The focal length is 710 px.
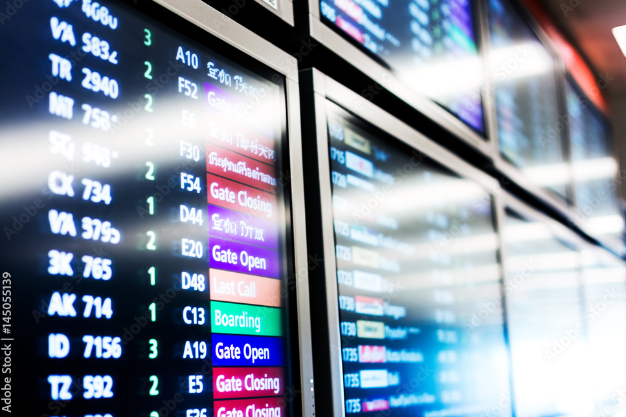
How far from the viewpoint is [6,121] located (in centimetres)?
77

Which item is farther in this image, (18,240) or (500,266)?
(500,266)

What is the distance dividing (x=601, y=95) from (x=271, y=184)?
3.58 metres

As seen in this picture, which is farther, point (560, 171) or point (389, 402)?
point (560, 171)

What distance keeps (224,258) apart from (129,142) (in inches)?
9.3

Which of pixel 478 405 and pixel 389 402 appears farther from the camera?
pixel 478 405

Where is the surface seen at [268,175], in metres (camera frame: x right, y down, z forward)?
(-0.08, -0.06, 1.20)

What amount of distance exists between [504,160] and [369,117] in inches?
37.4

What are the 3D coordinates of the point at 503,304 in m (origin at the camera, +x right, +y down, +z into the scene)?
(0.56, 0.28, 2.09)

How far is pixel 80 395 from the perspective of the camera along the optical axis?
0.79 meters

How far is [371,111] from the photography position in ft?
4.99

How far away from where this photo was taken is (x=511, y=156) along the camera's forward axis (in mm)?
2417

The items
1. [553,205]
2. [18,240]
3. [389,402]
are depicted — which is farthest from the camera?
[553,205]

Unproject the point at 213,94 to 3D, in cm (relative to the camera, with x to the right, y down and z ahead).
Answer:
(-16, -18, 112)

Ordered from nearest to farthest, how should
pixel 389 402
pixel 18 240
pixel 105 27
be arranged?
1. pixel 18 240
2. pixel 105 27
3. pixel 389 402

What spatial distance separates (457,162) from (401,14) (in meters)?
0.43

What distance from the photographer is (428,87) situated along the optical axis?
1.84 m

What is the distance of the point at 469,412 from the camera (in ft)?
5.80

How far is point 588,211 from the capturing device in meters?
3.36

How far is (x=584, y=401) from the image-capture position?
286 centimetres

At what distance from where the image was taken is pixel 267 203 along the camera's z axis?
1182mm

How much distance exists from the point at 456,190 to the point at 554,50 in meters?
1.59

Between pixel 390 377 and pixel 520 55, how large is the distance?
5.64 ft
